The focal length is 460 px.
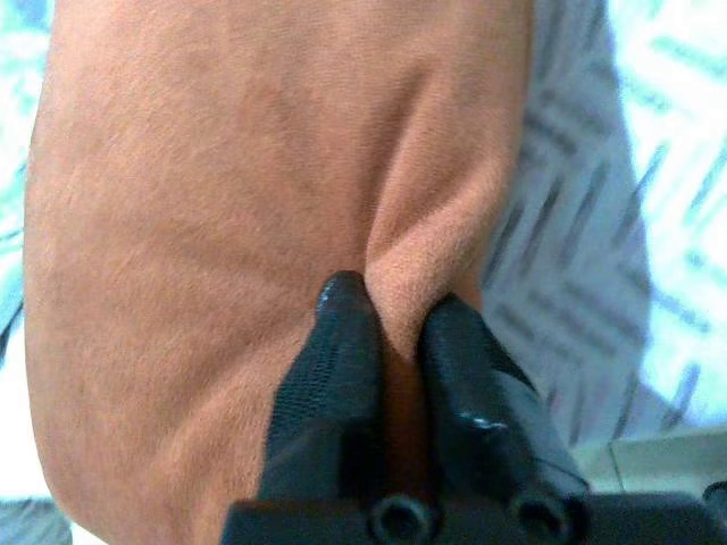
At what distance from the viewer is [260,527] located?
0.182 feet

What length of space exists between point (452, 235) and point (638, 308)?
0.259 feet

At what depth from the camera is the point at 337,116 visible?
9.8 centimetres

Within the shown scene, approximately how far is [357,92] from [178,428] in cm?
8.2

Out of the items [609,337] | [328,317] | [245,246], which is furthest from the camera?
[609,337]

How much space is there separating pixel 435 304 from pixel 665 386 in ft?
0.284

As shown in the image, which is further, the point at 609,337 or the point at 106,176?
the point at 609,337

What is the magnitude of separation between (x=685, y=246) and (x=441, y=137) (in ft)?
0.268

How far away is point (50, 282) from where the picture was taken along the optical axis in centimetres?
12.0

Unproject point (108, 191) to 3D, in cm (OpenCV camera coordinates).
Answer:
(-6.2, -1.8, 11.1)

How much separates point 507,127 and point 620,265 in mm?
66

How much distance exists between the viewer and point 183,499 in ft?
0.321

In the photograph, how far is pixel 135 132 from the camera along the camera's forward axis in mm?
109

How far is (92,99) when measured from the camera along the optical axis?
11.6 centimetres

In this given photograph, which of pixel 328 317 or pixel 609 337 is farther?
pixel 609 337

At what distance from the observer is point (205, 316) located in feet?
0.334

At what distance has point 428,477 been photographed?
68 millimetres

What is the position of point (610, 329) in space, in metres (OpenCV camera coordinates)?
(0.071, 0.018, 0.132)

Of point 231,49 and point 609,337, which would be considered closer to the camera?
point 231,49

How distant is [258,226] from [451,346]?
0.175ft

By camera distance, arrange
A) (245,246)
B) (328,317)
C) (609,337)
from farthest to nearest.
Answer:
(609,337) > (245,246) > (328,317)

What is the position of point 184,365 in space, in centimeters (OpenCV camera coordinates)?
(-3.9, 2.1, 10.1)

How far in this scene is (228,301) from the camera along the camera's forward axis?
10.1 cm
